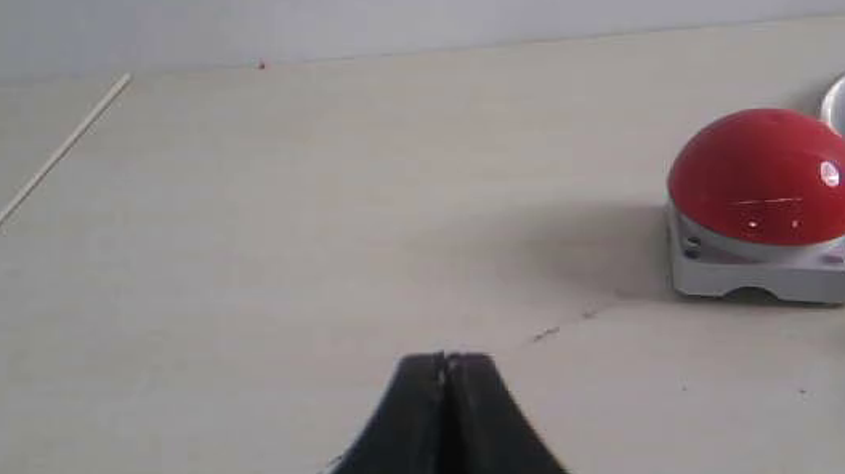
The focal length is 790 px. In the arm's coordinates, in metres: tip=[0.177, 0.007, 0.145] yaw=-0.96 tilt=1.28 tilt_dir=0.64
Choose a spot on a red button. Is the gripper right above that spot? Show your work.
Red button: pixel (768, 176)
Spot straight below the gripper: below the image
Gap right in the image ≈ 0.133 m
Gap up in the image ≈ 0.217 m
Image right, in the arm's axes = (cos(yaw), sin(yaw)) = (cos(-0.96), sin(-0.96)) = (0.574, -0.819)
Image up, in the arm's axes = (-sin(yaw), cos(yaw)) = (0.819, 0.574)
Move = gap right × image right + gap up × image up = 0.133 × (0.574, -0.819) + 0.217 × (0.819, 0.574) = (0.254, 0.016) m
Goal = tip + move = (0.177, 0.007) + (0.254, 0.016) = (0.431, 0.023) m
Length of the move = √(0.254² + 0.016²) = 0.255 m
Lined up (within 0.02 m)? 0.255 ≥ 0.02, so no
